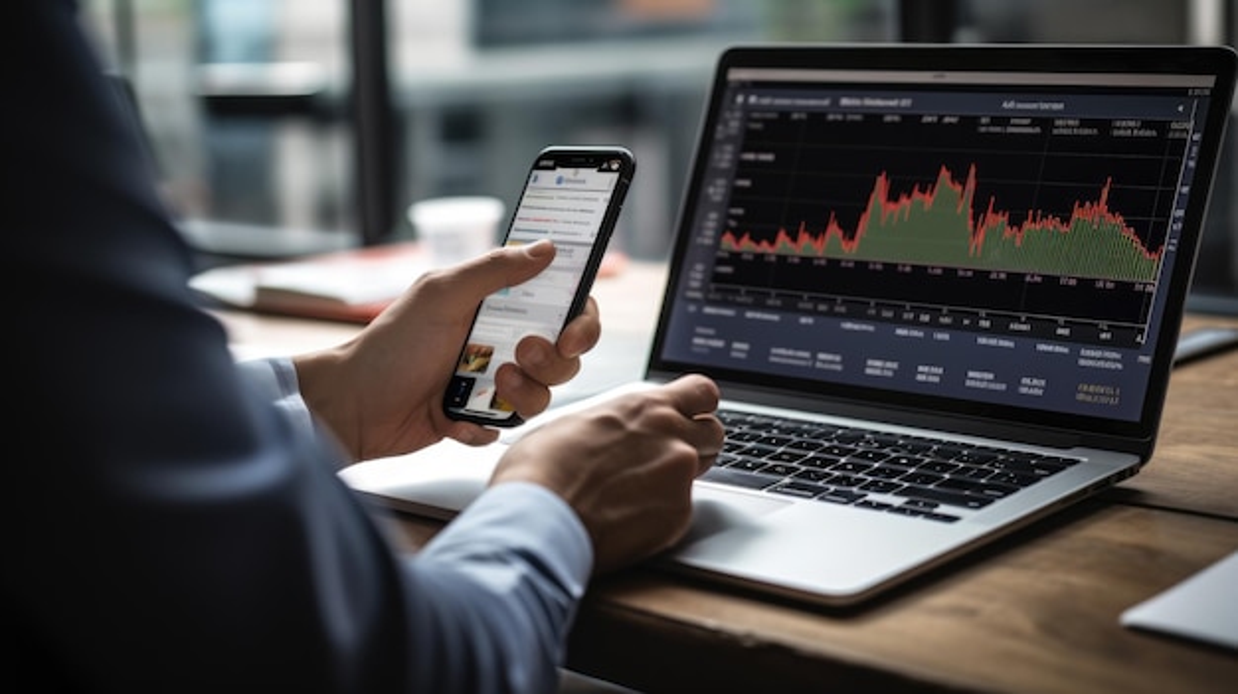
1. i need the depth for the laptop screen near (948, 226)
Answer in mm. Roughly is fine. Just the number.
1262
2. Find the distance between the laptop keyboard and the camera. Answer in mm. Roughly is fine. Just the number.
1168
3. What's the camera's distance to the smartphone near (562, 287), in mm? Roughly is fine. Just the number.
1224
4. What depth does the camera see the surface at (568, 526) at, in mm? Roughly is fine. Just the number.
1011
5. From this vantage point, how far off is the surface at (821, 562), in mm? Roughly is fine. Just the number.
1030
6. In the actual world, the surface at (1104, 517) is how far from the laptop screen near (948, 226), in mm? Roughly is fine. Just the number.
211
